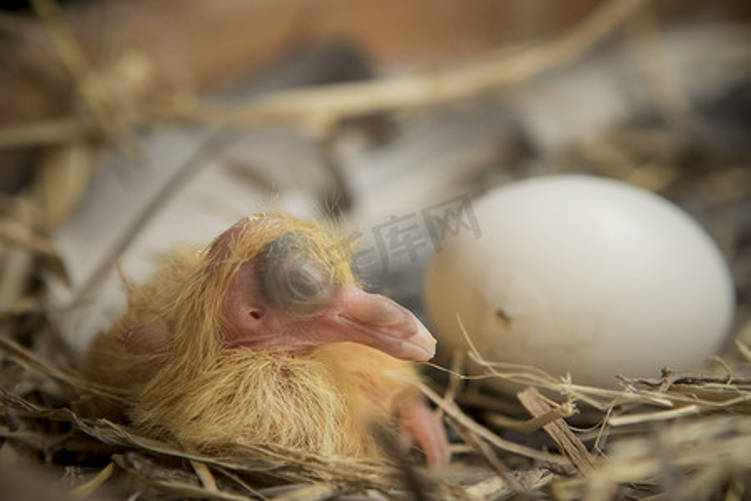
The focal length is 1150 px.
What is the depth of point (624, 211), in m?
0.151
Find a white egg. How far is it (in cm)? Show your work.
Position in the image: (583, 283)
Opposite edges: (429, 266), (733, 296)
Size in pixels = sqrt((733 - 429)^2 + (296 - 266)^2) = 305 px
Real size: about 3.9 cm
Distance from the camera = focal length * real size / size in pixels = 1150 * 3.9 / 305 = 14.7 cm
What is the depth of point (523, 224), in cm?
14.8
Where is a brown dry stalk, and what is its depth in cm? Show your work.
Position in the image: (558, 431)
Opposite edges: (524, 389), (589, 470)
Size in pixels = sqrt((589 - 524)^2 + (470 - 389)^2) = 104 px
Real size: about 1.2 cm
Distance from the camera = focal length * real size / size in pixels = 1150 * 1.2 / 104 = 13.3 cm
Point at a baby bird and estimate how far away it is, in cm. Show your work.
Position in the image: (269, 349)
Opposite edges: (102, 333), (426, 359)
Size in pixels = sqrt((426 - 102)^2 + (359 - 333)^2) = 325 px
Real size: about 3.7 cm
Distance from the camera = focal length * real size / size in pixels = 1150 * 3.7 / 325 = 13.1 cm
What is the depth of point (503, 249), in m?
0.146
